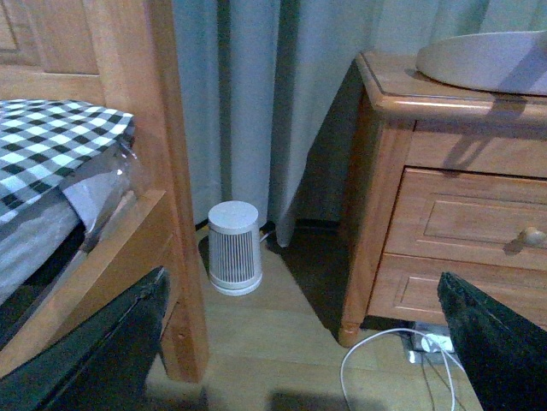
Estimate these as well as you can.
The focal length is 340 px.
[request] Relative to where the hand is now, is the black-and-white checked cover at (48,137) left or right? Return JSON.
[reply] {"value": "left"}
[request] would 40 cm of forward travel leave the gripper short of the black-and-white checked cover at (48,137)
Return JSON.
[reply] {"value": false}
